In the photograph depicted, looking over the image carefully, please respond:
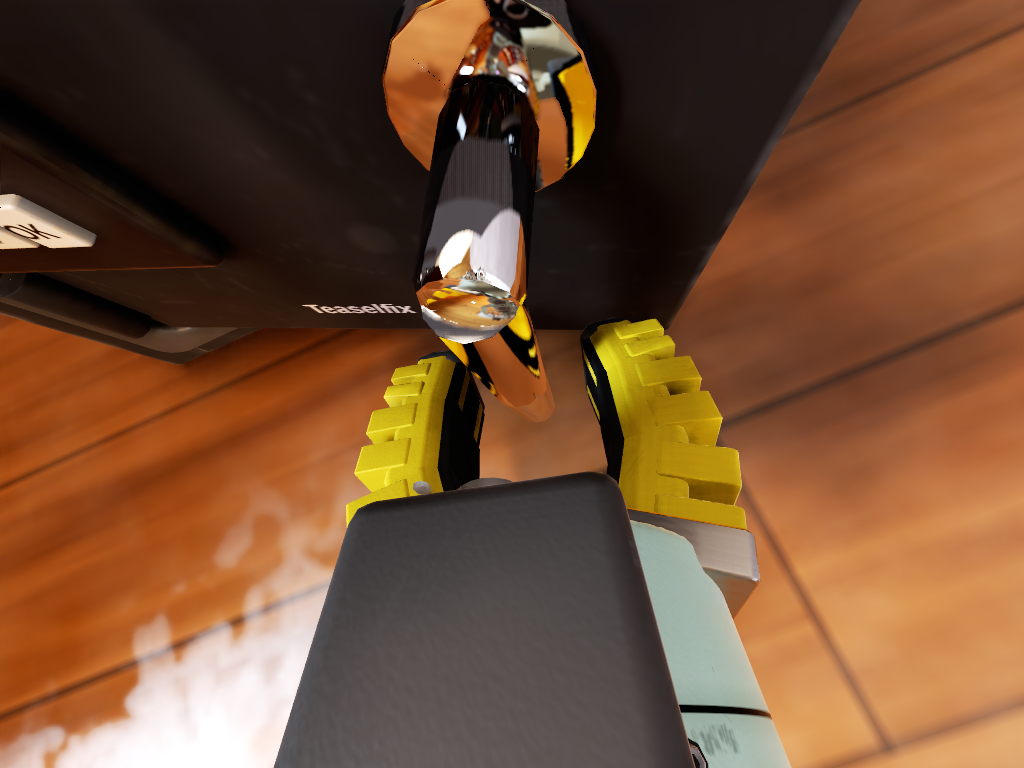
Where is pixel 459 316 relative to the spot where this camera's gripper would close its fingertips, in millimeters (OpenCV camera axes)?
(-15, -13, -69)

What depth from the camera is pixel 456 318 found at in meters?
0.061

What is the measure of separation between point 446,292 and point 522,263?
0.51 inches

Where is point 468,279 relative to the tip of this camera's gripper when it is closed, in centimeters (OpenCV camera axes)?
(-1.3, -1.7, -7.7)

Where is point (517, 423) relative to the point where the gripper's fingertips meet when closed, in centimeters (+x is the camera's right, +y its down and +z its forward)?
(-0.3, 2.0, 7.6)

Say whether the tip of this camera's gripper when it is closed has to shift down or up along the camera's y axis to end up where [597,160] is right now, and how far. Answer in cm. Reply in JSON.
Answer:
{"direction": "up", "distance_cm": 5.3}

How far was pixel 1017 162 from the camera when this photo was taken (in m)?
0.196

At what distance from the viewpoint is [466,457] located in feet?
0.374

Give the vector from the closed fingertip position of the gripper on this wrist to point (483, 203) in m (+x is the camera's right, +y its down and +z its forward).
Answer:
(-0.011, -0.029, -0.075)

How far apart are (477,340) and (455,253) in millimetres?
13

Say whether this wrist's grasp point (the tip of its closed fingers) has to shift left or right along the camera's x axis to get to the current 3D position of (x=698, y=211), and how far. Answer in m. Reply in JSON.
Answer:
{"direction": "right", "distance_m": 0.043}

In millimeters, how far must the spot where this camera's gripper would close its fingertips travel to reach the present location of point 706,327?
128

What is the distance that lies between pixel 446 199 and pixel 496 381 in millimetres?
37

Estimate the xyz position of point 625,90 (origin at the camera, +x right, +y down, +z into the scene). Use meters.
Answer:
(0.021, -0.054, 0.068)

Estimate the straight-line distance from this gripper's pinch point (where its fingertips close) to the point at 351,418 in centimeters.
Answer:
14.2

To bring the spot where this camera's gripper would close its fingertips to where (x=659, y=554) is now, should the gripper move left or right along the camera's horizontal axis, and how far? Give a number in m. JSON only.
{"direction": "right", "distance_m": 0.017}

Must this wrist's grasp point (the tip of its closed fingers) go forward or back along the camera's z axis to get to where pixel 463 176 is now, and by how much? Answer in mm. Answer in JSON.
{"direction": "back", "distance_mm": 74}

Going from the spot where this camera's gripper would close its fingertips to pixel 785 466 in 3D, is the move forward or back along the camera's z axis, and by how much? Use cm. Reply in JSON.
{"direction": "forward", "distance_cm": 4.8}

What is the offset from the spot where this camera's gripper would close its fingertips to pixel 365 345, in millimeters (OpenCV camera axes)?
(-100, -26, 106)

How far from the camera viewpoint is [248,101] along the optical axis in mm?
77
